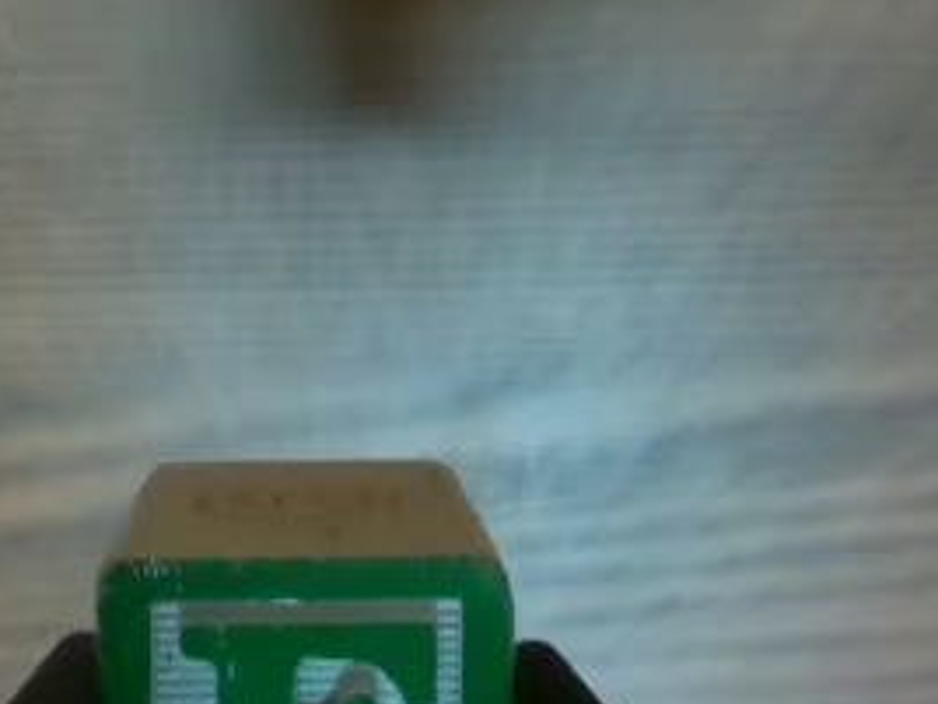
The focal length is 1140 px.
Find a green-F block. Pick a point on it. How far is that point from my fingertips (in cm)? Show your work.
Where the fingertips would meet: pixel (341, 699), depth ≈ 9.5 cm
Green-F block: pixel (302, 590), depth ≈ 7.9 cm
Ahead = object depth - fingertip depth = 7.9 - 9.5 = -1.6 cm
Right of the fingertips ≈ -0.3 cm
Down from the fingertips ≈ -1.3 cm
Straight-line distance = √(ahead² + right² + down²) = √((-1.6)² + (-0.3)² + (-1.3)²) = 2.1 cm
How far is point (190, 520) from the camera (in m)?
0.09
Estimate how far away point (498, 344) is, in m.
0.16
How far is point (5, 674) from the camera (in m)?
0.20
